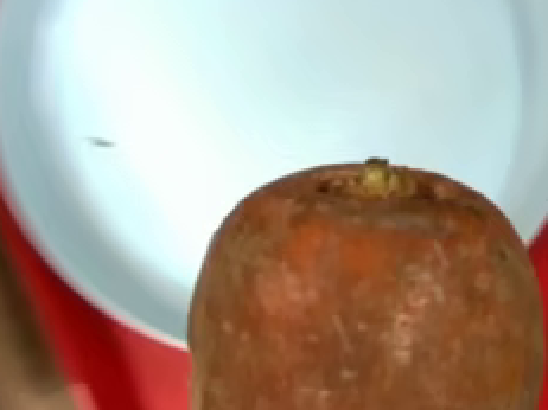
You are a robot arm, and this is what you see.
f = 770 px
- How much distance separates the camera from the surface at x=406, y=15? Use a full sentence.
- Looking through the camera, the surface at x=406, y=15 is about 25 centimeters away.
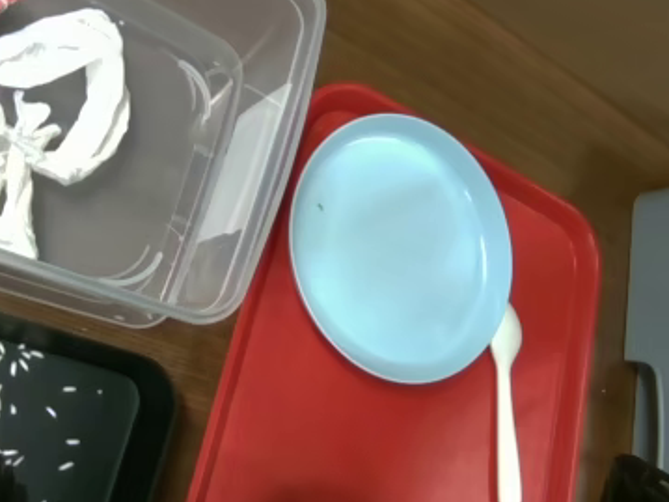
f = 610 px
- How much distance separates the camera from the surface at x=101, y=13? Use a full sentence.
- Looking through the camera, the surface at x=101, y=13 is about 33 centimeters away.
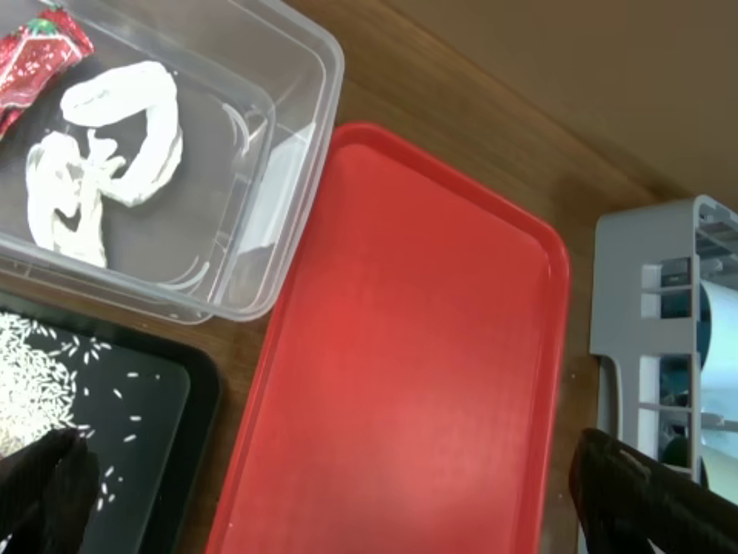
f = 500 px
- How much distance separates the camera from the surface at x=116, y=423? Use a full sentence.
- Looking through the camera, the surface at x=116, y=423 is about 30 centimeters away.
